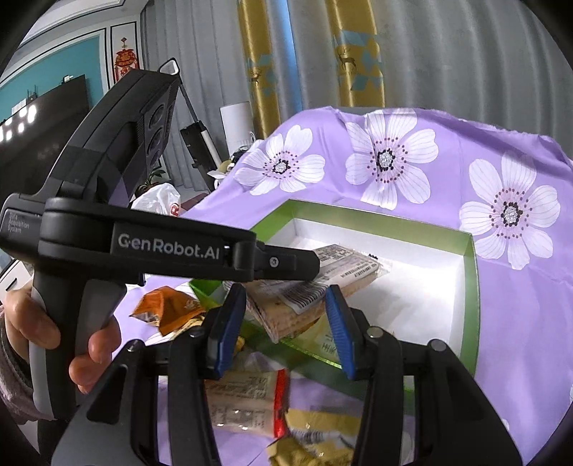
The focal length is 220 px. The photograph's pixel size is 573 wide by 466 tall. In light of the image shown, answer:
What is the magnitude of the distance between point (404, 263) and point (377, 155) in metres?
0.265

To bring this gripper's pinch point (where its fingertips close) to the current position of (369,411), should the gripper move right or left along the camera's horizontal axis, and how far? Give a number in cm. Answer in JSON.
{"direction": "right", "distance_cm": 2.0}

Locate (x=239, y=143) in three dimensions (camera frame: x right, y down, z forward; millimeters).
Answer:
(-256, -476, 1068)

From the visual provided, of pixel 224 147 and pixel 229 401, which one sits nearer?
pixel 229 401

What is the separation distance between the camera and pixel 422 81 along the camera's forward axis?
0.557 m

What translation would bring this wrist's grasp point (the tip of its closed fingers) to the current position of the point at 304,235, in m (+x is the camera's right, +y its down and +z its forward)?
(0.026, -0.034, 0.231)

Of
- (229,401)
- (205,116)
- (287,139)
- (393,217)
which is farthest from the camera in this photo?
(205,116)

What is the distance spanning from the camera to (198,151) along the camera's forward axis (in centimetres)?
120.6

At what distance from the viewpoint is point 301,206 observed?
1.088ft

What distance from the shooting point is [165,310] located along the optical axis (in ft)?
0.688

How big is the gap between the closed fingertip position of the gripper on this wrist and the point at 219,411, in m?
0.134

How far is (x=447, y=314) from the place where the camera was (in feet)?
0.641

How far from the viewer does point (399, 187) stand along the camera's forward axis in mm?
419

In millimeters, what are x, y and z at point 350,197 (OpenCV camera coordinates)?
(151, -88, 509)

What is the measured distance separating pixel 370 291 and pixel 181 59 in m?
1.943

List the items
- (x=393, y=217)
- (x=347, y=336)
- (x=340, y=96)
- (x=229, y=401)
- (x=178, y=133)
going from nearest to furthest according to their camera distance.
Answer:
1. (x=347, y=336)
2. (x=229, y=401)
3. (x=393, y=217)
4. (x=340, y=96)
5. (x=178, y=133)

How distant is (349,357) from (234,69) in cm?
145.4

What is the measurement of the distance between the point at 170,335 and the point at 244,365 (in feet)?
0.350

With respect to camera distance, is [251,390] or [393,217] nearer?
[251,390]

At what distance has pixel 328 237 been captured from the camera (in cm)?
33.2

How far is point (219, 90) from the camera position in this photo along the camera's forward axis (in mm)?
1148

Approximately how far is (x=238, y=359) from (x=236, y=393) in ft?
0.154

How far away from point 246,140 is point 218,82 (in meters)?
0.539

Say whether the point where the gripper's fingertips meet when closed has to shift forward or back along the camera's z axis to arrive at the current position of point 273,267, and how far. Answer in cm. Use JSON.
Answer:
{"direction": "back", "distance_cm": 2.5}

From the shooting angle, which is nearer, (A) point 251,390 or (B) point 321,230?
(A) point 251,390

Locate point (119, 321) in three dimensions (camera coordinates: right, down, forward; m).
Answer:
(-0.259, 0.134, 0.242)

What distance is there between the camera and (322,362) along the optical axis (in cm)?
12.9
